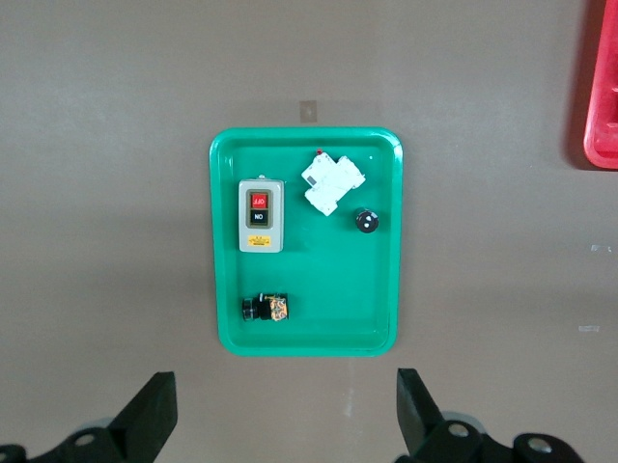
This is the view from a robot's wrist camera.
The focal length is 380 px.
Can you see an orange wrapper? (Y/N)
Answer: N.
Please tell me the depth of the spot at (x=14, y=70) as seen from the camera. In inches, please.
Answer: 20.5 in.
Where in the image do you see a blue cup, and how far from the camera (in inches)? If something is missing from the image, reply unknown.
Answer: unknown
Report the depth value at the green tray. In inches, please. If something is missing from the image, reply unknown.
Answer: 21.3 in.
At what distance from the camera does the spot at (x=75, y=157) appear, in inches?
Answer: 21.3 in.
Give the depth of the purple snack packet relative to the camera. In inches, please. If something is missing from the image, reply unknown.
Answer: unknown
